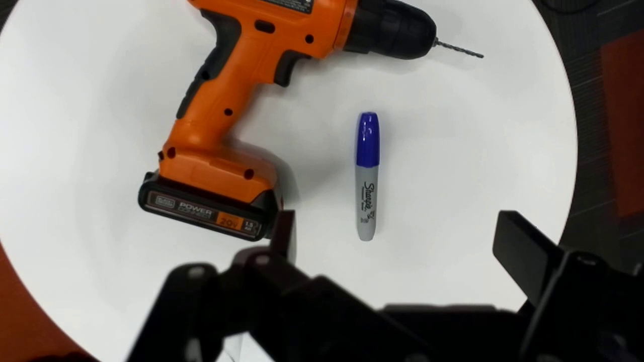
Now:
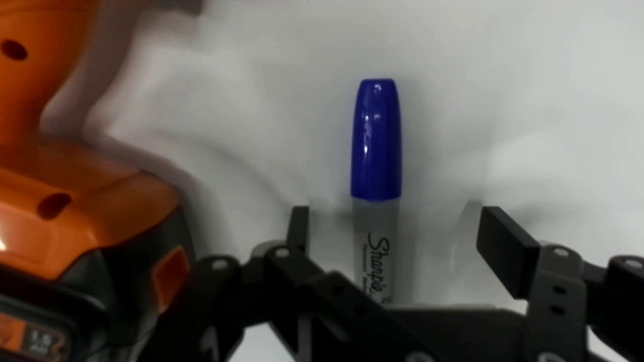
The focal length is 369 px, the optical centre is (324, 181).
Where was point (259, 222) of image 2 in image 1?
[311, 178]
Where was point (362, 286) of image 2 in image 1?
[361, 206]
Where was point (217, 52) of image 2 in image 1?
[294, 100]
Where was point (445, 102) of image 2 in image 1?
[398, 121]
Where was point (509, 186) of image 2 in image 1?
[427, 158]
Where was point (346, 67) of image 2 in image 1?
[354, 106]
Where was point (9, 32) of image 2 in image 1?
[227, 104]
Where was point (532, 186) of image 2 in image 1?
[436, 158]
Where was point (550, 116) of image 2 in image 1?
[443, 127]
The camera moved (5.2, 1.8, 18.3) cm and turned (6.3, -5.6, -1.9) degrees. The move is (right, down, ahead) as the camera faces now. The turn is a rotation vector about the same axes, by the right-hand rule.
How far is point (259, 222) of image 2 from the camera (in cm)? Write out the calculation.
Match in image 1: (311, 178)
Lens distortion: small
With the camera's turn undone = (311, 178) rotated by (-6.3, 5.6, 1.9) degrees = (347, 219)
Shift in x = 347 − 259 = 88 px
Pixels from centre = 347 − 324 = 23 px
Depth = (focal length × move right − pixels from centre × move ahead) ÷ shift = (369 × 5.2 − 23 × 18.3) ÷ 88 = (1918.8 − 420.9) ÷ 88 = 1497.9 ÷ 88 = 17.0 cm
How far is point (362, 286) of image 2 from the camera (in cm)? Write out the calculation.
Match in image 1: (361, 206)
Lens distortion: small
With the camera's turn undone = (361, 206) rotated by (-6.3, 5.6, 1.9) degrees = (397, 250)
Shift in y = 250 − 286 = -36 px
Pixels from centre = 250 − 181 = 69 px
Depth = (focal length × move down − pixels from centre × move ahead) ÷ shift = (369 × 1.8 − 69 × 18.3) ÷ (-36) = (664.2 − 1262.7) ÷ (-36) = -598.5 ÷ (-36) = 16.6 cm
